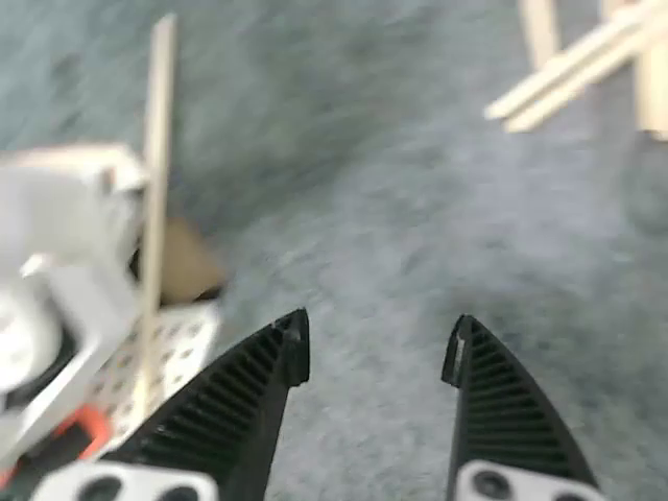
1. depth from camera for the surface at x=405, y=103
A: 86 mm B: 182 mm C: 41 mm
B
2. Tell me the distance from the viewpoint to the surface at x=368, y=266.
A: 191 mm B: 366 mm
A
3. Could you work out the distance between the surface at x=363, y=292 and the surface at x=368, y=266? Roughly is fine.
11 mm
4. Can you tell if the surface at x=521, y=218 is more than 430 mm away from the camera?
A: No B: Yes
A
